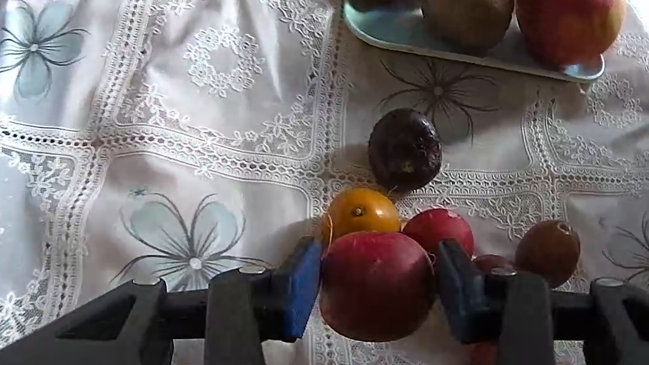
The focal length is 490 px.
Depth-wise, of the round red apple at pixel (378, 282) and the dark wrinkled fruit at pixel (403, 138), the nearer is the round red apple.
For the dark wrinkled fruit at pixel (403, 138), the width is 4 centimeters.
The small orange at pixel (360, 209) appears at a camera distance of 23 centimeters.
